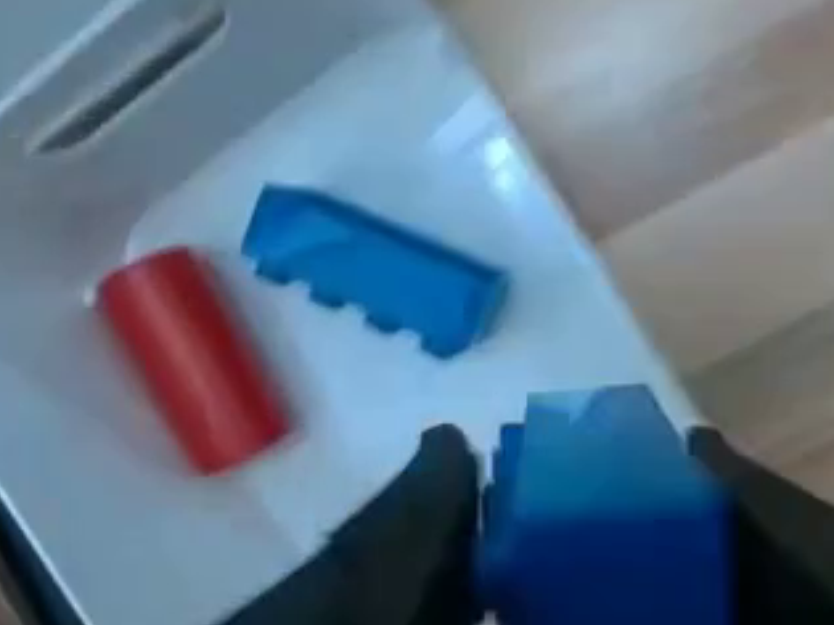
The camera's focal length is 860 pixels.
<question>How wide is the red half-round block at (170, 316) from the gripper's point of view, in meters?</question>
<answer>About 0.029 m, judging by the image.</answer>
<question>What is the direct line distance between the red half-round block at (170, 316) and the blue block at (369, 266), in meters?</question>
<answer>The distance is about 0.060 m.</answer>
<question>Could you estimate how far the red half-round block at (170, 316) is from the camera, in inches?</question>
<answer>About 9.1 in.</answer>
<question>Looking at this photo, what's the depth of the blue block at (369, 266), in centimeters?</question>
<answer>21.5 cm or so.</answer>
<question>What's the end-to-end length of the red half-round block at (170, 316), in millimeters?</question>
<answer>About 60 mm.</answer>
